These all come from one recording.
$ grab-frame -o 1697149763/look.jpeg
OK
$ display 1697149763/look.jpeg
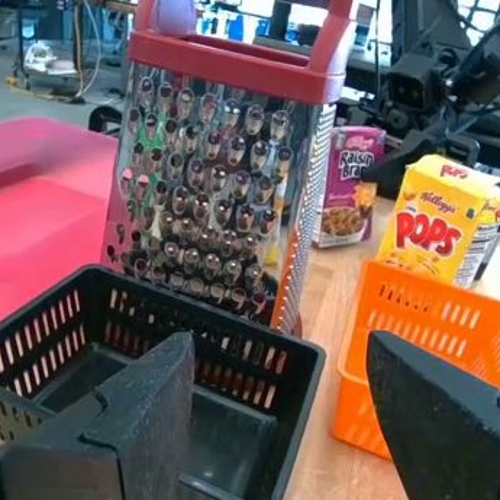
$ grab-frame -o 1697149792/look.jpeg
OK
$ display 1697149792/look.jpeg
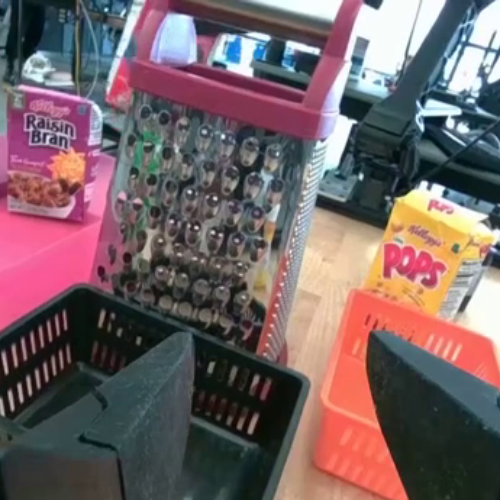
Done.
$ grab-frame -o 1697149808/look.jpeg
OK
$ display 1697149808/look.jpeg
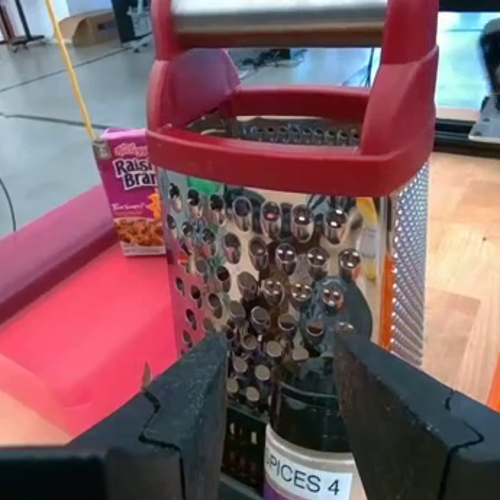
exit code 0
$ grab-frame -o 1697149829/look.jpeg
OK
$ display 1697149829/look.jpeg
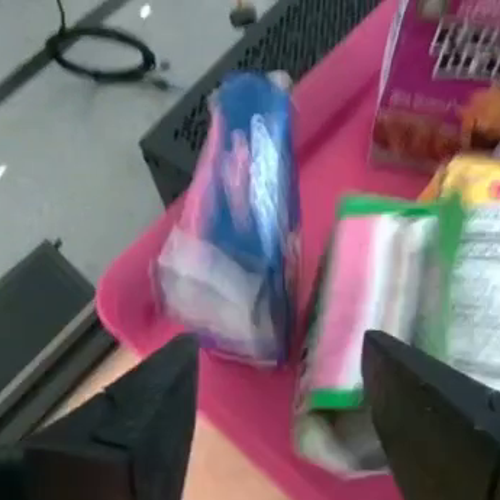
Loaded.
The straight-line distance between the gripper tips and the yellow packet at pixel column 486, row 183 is 0.13 meters.
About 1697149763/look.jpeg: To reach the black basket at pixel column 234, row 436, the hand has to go left.
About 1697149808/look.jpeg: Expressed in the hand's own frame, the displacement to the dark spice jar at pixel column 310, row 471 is 0.02 meters to the right, 0.07 meters down and 0.04 meters forward.
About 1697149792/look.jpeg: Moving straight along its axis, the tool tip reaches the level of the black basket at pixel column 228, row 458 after 0.12 meters.
